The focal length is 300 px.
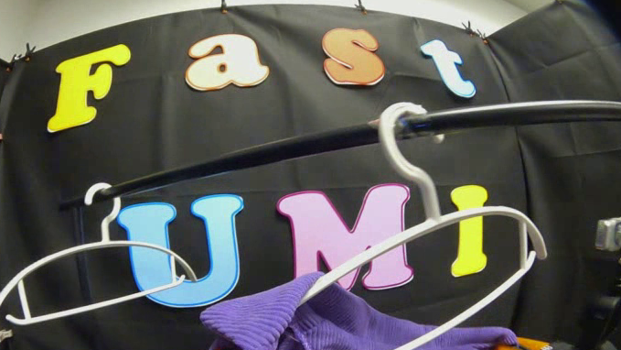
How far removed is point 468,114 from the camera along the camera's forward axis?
0.583ft

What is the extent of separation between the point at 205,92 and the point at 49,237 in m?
0.670

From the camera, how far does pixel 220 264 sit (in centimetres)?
66.3

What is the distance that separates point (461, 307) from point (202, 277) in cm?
79.9

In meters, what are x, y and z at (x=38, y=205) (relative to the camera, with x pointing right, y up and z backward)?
(-0.792, -0.076, -0.585)

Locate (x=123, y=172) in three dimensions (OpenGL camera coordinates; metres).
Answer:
(-0.486, 0.019, -0.660)

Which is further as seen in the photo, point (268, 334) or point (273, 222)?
point (273, 222)

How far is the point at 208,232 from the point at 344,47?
0.744 metres

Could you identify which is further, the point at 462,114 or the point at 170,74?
the point at 170,74

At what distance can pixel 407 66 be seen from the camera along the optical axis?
87.7cm

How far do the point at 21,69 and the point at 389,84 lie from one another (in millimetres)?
1320

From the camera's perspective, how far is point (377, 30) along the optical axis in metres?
0.897

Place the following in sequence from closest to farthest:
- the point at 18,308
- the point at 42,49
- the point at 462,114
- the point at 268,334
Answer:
the point at 268,334, the point at 462,114, the point at 18,308, the point at 42,49

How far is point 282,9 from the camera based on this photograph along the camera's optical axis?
0.859 meters

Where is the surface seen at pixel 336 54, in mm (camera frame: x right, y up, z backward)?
(99, 419, -838)

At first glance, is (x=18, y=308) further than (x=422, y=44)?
No

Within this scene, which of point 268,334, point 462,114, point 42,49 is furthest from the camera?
point 42,49

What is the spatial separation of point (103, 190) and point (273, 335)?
324mm

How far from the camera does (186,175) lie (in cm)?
25.9

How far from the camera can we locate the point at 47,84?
645 millimetres

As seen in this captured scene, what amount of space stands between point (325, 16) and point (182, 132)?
66.2 cm

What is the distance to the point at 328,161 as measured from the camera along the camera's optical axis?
0.755 m

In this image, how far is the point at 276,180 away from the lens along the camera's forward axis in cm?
72.3
